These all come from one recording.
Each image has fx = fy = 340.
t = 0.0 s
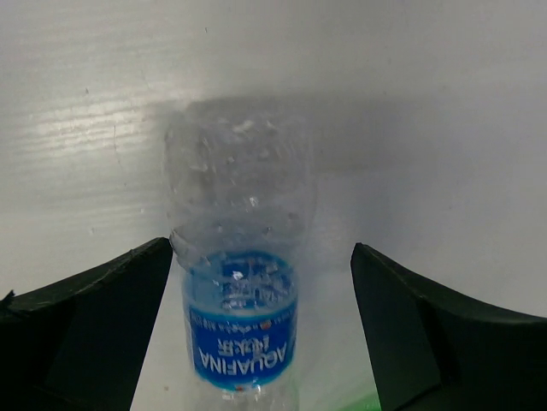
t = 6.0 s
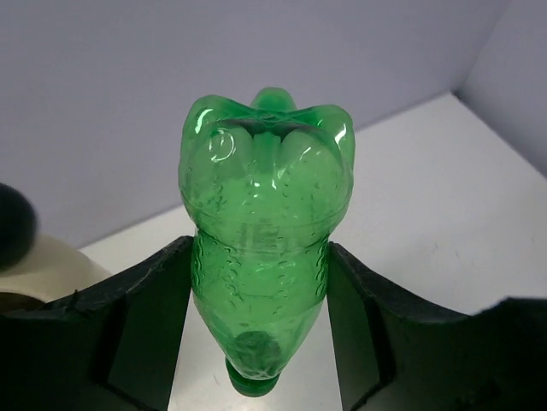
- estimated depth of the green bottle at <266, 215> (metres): 0.108
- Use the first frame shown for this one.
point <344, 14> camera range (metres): 0.151
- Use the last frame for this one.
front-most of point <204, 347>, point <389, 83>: point <204, 347>
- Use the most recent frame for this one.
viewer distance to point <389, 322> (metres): 0.065
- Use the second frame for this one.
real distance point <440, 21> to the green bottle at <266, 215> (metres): 0.652
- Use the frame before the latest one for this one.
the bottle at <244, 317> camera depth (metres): 0.141
